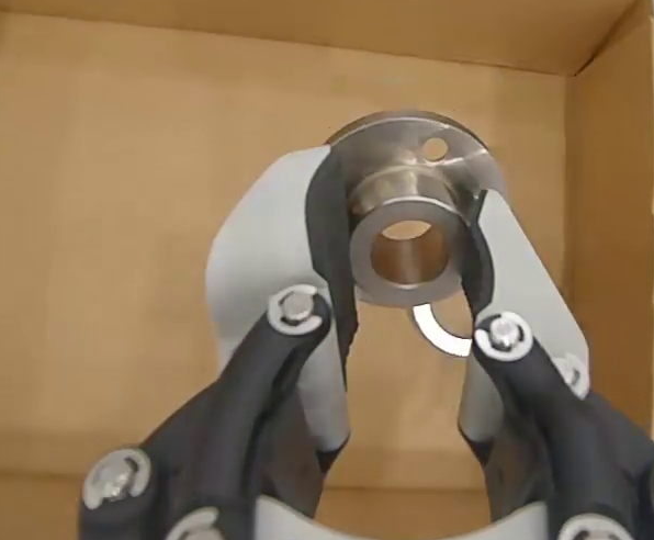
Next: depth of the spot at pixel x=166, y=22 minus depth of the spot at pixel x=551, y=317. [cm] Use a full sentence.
Relative to the spot at pixel x=551, y=317, the spot at pixel x=166, y=22 is further back by 15.1 cm.
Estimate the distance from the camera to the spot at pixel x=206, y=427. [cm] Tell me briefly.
The spot at pixel x=206, y=427 sits 7.8 cm from the camera.
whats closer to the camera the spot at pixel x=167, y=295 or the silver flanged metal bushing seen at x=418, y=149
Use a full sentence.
For the spot at pixel x=167, y=295 versus the silver flanged metal bushing seen at x=418, y=149, closer to the camera is the silver flanged metal bushing seen at x=418, y=149.
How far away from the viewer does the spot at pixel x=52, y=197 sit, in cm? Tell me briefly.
The spot at pixel x=52, y=197 sits 24.6 cm from the camera.
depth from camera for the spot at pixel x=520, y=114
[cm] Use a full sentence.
The camera is separated from the spot at pixel x=520, y=114 by 24.5 cm.
